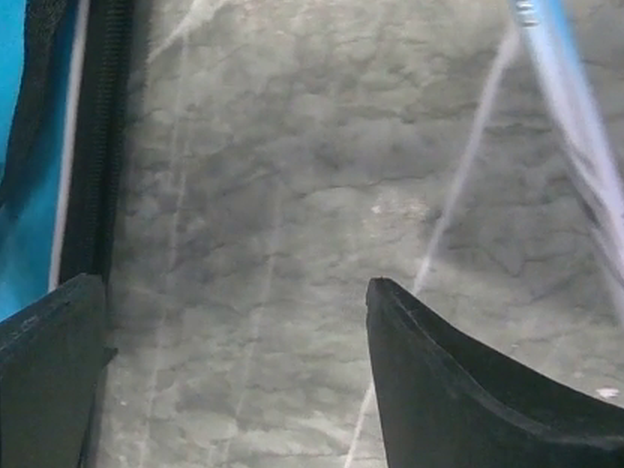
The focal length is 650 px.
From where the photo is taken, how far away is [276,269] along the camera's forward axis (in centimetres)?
18.8

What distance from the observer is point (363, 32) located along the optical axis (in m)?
0.148

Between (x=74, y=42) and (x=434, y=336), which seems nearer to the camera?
(x=434, y=336)

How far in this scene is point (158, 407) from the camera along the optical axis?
243 mm

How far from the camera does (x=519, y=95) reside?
0.454ft

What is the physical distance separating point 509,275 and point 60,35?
0.439 feet

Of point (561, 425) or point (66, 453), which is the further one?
point (66, 453)

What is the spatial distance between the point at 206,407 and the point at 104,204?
0.080m

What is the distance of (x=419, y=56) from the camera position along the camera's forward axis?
0.144 metres

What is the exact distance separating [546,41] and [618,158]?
0.028 metres

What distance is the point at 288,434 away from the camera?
0.214m

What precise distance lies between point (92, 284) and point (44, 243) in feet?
0.289

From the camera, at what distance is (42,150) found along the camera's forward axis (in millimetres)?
195

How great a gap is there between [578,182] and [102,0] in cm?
12.3

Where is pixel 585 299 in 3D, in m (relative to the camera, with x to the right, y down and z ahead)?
(0.060, 0.014, 0.150)

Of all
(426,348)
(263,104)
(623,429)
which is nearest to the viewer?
(623,429)

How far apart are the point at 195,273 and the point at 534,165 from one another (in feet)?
0.355

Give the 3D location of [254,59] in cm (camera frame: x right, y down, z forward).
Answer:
(-1.5, -4.5, 16.4)

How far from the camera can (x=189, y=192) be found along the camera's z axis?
0.192 metres

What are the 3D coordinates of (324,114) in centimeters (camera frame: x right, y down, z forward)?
(0.3, -3.0, 16.1)

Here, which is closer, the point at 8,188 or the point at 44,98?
the point at 44,98

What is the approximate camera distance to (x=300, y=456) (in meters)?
0.216

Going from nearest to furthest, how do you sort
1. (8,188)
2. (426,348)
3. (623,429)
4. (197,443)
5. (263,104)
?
1. (623,429)
2. (426,348)
3. (263,104)
4. (8,188)
5. (197,443)
